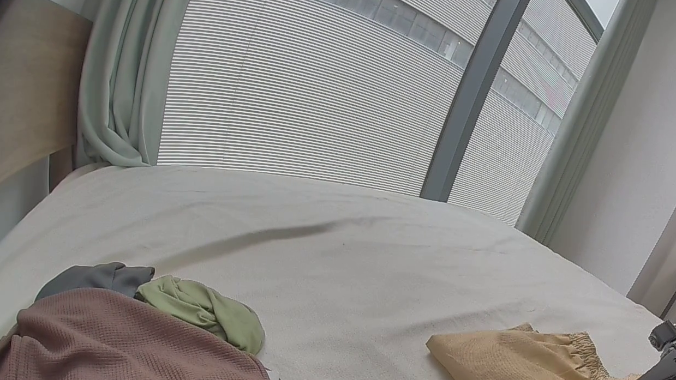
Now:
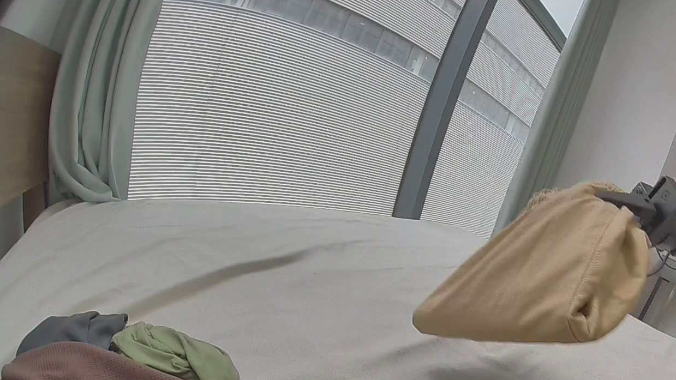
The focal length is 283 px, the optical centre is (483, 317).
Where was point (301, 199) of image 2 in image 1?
[329, 175]
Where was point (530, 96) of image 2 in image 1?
[563, 88]
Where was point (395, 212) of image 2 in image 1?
[423, 194]
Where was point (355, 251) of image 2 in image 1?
[383, 228]
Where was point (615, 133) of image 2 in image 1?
[647, 131]
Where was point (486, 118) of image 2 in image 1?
[518, 107]
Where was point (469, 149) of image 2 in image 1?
[500, 136]
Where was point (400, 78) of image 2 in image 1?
[432, 63]
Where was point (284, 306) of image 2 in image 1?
[312, 273]
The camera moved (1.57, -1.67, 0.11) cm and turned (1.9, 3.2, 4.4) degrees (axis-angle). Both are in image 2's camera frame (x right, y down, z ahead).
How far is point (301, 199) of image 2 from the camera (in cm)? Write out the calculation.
Same point in image 1: (329, 175)
Lens distortion: too large to triangulate
Depth by eye: about 107.3 cm
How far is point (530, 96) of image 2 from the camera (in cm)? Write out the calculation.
Same point in image 1: (563, 88)
Lens distortion: too large to triangulate
Depth by eye: about 161.4 cm
